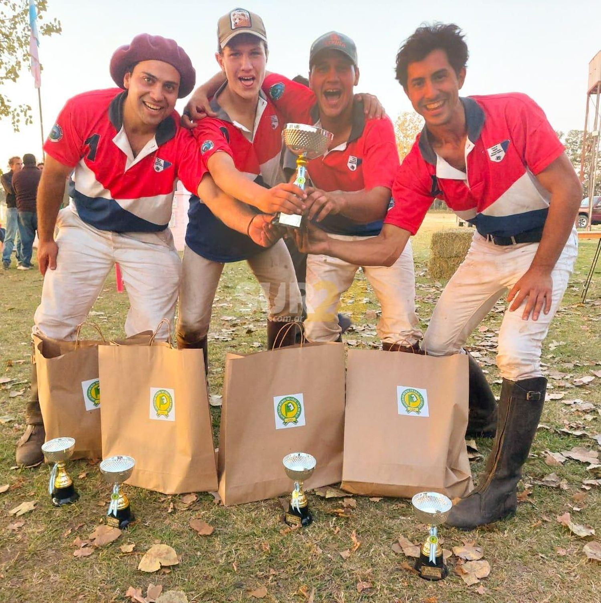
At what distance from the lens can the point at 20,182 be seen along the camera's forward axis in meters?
9.26

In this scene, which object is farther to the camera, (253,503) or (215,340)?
(215,340)

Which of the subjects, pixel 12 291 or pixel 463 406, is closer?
pixel 463 406

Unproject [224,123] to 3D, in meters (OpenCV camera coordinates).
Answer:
(-0.45, -1.06, 2.90)

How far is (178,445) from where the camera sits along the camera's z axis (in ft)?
7.93

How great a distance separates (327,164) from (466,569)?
2.26 meters

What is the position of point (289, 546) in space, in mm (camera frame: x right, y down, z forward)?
(-48, 1072, 2135)

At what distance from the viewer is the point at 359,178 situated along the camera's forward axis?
118 inches

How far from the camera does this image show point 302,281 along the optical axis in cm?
384

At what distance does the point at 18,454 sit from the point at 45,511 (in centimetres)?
59

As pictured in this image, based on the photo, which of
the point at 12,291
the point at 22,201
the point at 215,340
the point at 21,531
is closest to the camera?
the point at 21,531

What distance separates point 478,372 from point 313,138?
1.74 metres

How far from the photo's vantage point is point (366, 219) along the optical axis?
9.89ft

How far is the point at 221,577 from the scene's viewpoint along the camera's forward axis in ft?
6.42

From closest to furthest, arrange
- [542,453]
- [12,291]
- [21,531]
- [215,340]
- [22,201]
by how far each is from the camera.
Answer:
[21,531] → [542,453] → [215,340] → [12,291] → [22,201]

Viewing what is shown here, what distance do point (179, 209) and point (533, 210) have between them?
13.5 ft

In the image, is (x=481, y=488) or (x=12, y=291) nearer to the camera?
(x=481, y=488)

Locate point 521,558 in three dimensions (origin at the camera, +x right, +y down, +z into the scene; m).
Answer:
(0.94, 1.09, 2.07)

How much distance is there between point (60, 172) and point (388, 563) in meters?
2.66

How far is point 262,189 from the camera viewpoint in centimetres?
256

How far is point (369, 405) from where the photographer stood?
8.03ft

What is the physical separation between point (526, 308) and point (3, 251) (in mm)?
10974

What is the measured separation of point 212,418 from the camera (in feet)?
11.3
